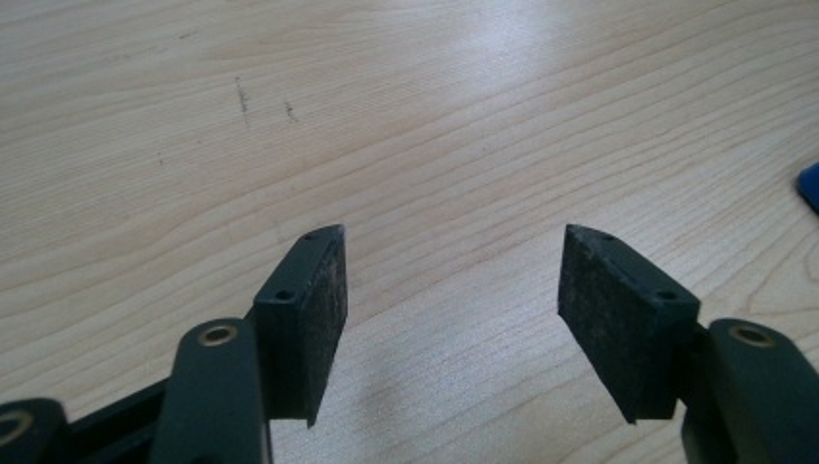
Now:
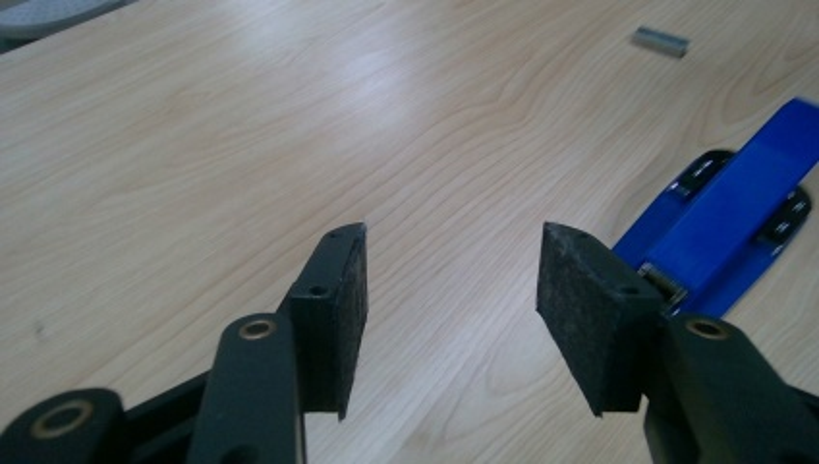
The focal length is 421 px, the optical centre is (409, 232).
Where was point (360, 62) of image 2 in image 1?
out of view
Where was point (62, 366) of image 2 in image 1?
[310, 144]
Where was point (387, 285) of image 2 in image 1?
[667, 147]
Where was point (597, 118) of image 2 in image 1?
out of view
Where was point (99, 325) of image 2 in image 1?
[345, 118]
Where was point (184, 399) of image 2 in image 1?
on the gripper
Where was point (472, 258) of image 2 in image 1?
[777, 142]
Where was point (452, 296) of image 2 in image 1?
[752, 175]
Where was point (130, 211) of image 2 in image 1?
[373, 28]
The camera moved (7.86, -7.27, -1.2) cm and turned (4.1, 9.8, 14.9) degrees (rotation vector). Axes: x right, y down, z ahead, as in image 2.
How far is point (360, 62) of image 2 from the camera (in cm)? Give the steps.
Same point in image 1: out of view, so can't triangulate
Depth ≈ 31.8 cm
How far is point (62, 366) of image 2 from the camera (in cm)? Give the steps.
Same point in image 1: (310, 144)
Lens distortion: small
With the camera's turn undone = (310, 144) rotated by (-4.1, -9.8, -14.9) degrees = (215, 210)
Parallax in y = 210 - 366 = -156 px
Pixels from centre = 210 - 232 = -22 px
Depth = (focal length × move down - pixels from centre × move ahead) / parallax = (421 × (-7.27) - (-22) × (-1.2)) / (-156) = (-3060.67 - 26.4) / (-156) = -3087.07 / (-156) = 19.8 cm
